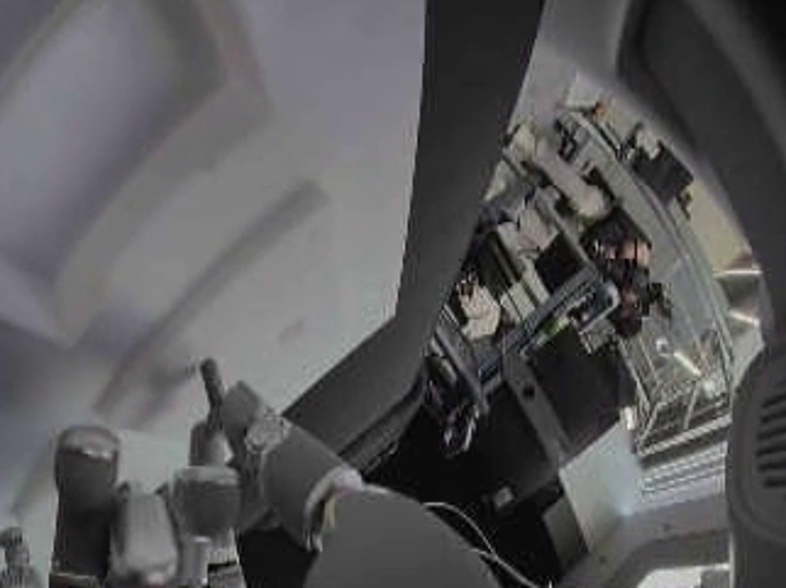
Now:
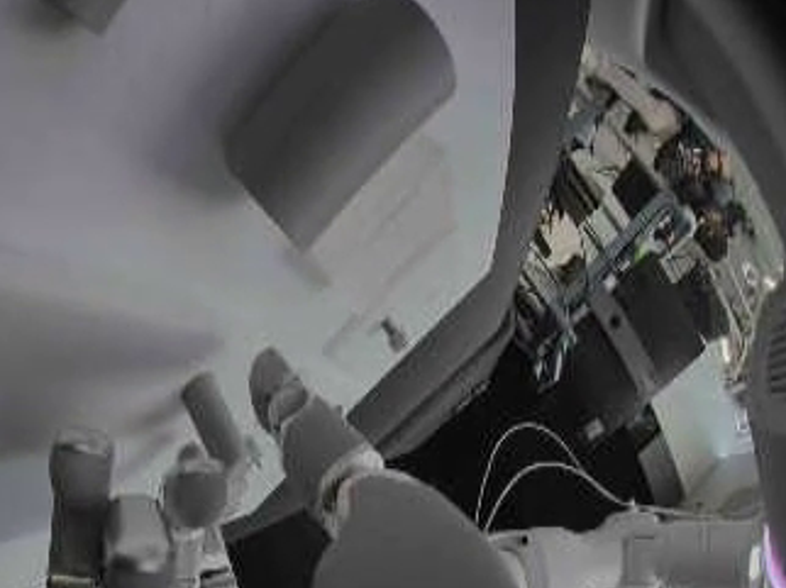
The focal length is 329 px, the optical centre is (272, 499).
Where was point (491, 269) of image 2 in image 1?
[393, 318]
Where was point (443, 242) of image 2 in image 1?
[303, 234]
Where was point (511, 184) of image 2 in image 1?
[427, 175]
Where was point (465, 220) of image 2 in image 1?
[345, 205]
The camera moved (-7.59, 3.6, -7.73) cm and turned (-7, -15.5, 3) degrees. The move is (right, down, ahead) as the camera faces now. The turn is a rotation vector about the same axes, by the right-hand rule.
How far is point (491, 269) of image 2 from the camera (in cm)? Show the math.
Match in image 1: (393, 318)
Lens distortion: too large to triangulate
Depth by eye ≈ 27.7 cm
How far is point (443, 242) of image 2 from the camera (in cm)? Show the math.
Match in image 1: (303, 234)
Lens distortion: too large to triangulate
Depth by eye ≈ 17.5 cm
